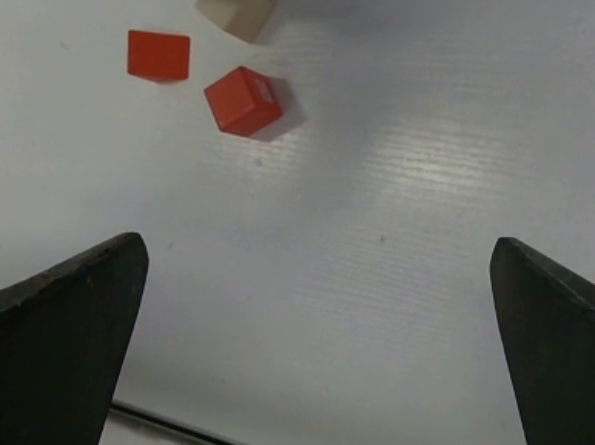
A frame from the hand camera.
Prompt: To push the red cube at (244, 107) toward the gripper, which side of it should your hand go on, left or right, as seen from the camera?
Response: left

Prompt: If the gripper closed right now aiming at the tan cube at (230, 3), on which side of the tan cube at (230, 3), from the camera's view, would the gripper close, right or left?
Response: right

